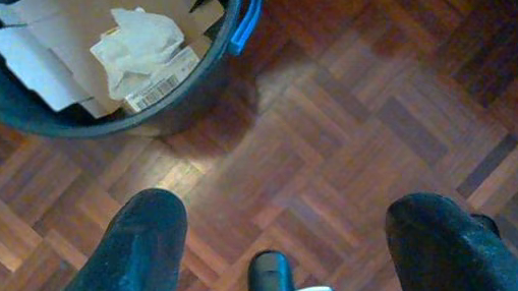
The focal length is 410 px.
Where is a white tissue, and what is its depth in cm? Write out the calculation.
Pixel: (148, 39)
Edges: (105, 67), (163, 15)
Apparent size = √((163 - 105)² + (67 - 15)²) = 78 px
Real size ≈ 9.2 cm
Depth = focal length × real size / apparent size = 410 × 9.2 / 78 = 48.4 cm
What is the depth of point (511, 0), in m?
0.606
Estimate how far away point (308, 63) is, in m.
0.621
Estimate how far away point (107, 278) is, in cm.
6.3
